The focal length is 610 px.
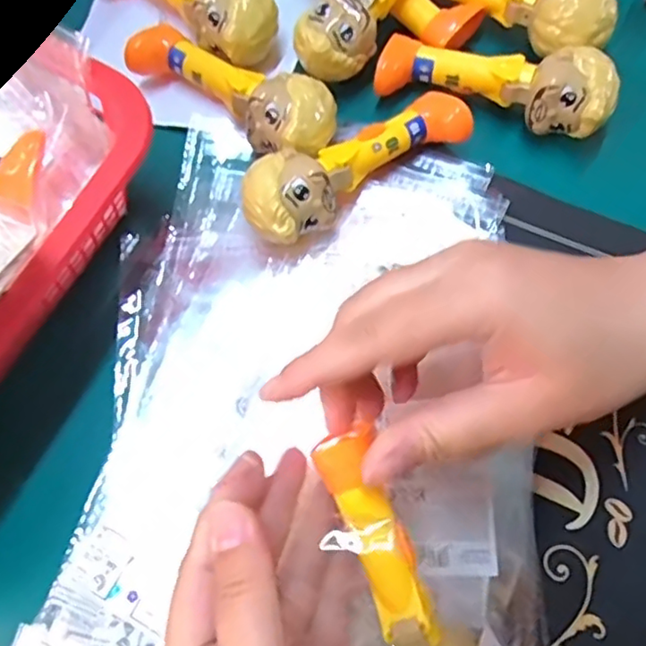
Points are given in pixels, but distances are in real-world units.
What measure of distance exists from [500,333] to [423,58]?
0.665 feet

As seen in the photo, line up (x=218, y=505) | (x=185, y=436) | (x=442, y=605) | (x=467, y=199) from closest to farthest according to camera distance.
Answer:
1. (x=218, y=505)
2. (x=442, y=605)
3. (x=185, y=436)
4. (x=467, y=199)

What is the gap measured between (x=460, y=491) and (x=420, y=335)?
113 millimetres

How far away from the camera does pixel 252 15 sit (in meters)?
0.322

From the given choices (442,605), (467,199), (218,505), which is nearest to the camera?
(218,505)

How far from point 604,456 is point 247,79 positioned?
0.260 m

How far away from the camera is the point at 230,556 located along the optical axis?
0.197m

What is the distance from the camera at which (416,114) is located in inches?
12.63

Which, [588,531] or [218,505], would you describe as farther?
[588,531]

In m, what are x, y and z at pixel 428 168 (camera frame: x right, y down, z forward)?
(0.057, -0.084, 0.331)

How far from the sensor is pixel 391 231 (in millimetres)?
314

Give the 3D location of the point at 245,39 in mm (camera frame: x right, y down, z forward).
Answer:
(-41, -151, 325)

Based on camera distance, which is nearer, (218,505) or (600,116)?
(218,505)

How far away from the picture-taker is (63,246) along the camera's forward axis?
259 mm

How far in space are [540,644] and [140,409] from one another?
0.675 ft

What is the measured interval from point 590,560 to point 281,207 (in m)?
0.210

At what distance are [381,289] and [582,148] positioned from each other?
20.1 centimetres

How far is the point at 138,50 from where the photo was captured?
340mm

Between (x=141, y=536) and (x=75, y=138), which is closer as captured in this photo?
(x=141, y=536)

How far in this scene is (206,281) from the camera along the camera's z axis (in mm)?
315

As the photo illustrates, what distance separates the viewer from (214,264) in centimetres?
31.8

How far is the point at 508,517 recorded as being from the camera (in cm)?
27.4

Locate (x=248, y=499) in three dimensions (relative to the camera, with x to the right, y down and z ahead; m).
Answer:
(-0.026, 0.060, 0.208)
